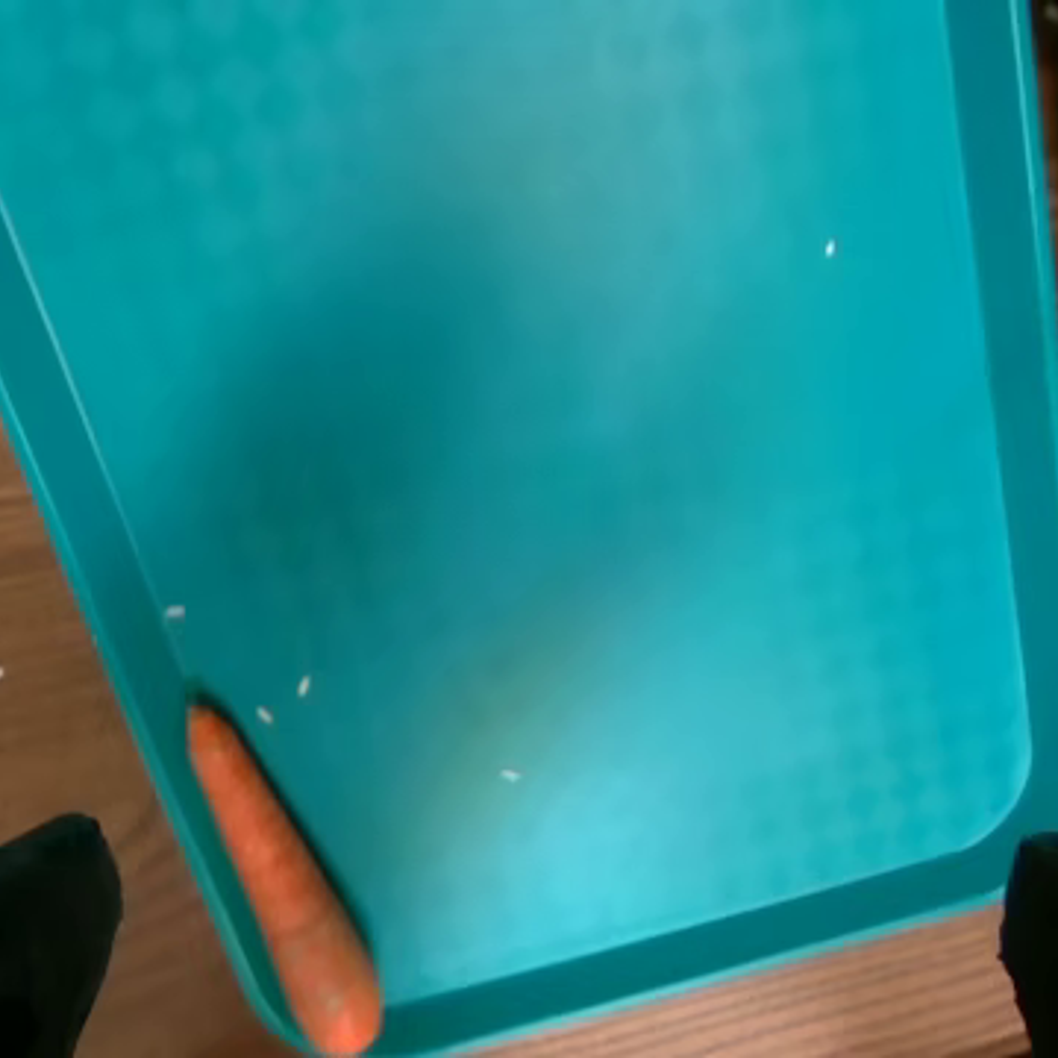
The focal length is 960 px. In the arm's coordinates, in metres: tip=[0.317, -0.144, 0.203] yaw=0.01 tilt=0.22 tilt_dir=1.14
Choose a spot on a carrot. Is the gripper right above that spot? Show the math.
Carrot: at (315, 950)
Going straight down, the gripper lands at: (498, 471)
Error right in the image ≈ -0.060 m
Error up in the image ≈ -0.152 m
Image right, in the arm's axes = (cos(yaw), sin(yaw)) = (cos(0.01), sin(0.01)) = (1.000, 0.010)
Image up, in the arm's axes = (-sin(yaw), cos(yaw)) = (-0.010, 1.000)
Move = error right · image right + error up · image up = -0.060 · (1.000, 0.010) + (-0.152) · (-0.010, 1.000) = (-0.058, -0.153) m
Goal = tip + move = (0.317, -0.144) + (-0.058, -0.153) = (0.259, -0.297) m
Length of the move = √((-0.058)² + (-0.153)²) = 0.164 m
Lined up (within 0.02 m)? 0.164 ≥ 0.02, so no
